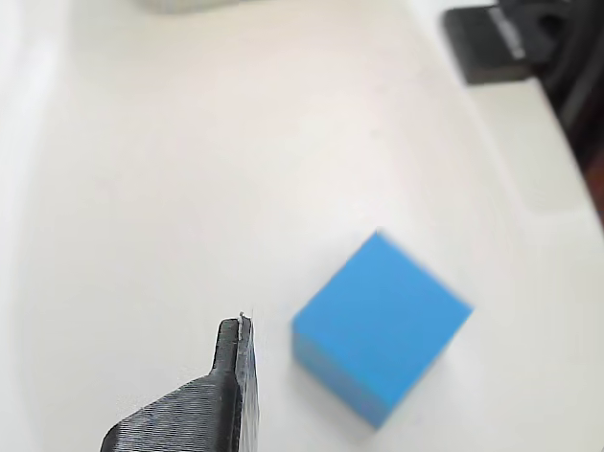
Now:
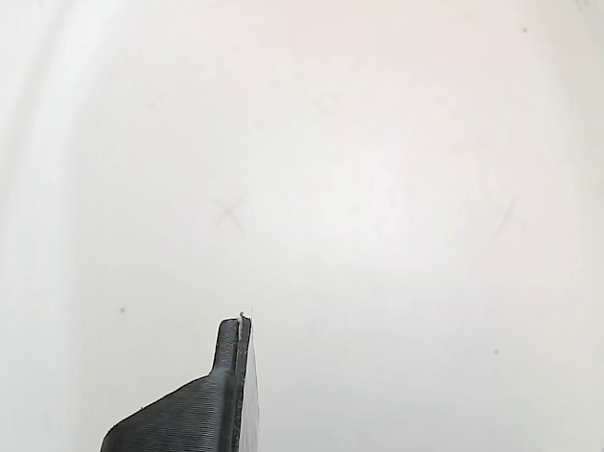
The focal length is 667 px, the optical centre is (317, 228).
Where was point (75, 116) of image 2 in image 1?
[8, 325]
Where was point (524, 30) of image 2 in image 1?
[379, 135]
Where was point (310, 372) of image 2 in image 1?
out of view
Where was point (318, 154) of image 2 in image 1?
[209, 320]
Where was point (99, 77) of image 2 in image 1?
[17, 285]
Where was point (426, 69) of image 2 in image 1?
[289, 210]
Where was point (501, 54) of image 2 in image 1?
[359, 170]
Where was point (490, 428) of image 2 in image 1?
out of view
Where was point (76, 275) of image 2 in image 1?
out of view
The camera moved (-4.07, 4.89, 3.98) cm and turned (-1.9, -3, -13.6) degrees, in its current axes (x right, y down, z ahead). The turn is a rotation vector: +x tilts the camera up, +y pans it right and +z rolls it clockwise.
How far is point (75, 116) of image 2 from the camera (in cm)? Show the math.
Match in image 1: (8, 325)
Lens distortion: too large to triangulate
Depth by eye ~ 25.2 cm
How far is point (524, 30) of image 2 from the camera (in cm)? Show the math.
Match in image 1: (379, 135)
Lens distortion: too large to triangulate
Depth by eye ~ 29.7 cm
